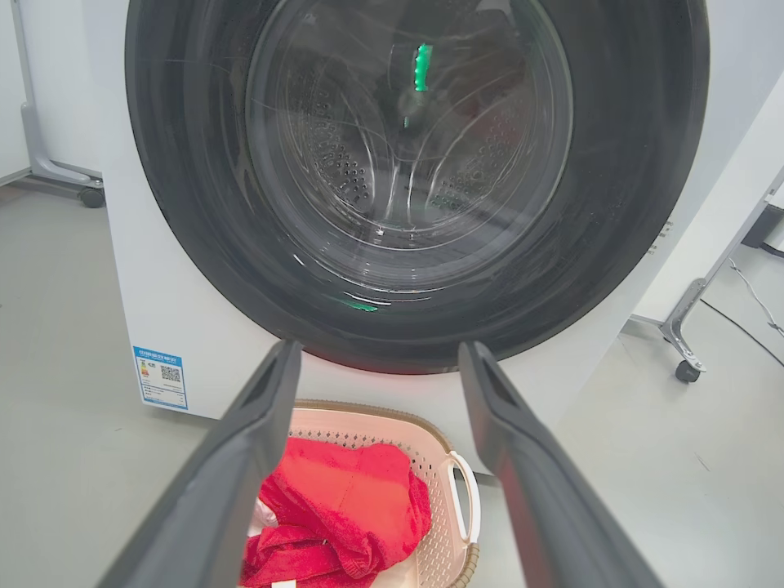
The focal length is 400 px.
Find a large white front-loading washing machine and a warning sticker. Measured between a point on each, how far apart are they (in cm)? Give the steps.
Large white front-loading washing machine: at (398, 164), depth ≈ 41.2 cm
Warning sticker: at (159, 366), depth ≈ 52.9 cm
Offset across the image ≈ 39.4 cm
Depth offset = 52.9 - 41.2 = 11.7 cm
Distance = √(offset across the image² + depth offset²) = √(39.4² + 11.7²) = 41.1 cm
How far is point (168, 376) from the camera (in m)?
0.536
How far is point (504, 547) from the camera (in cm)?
56.8
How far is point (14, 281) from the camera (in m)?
0.649
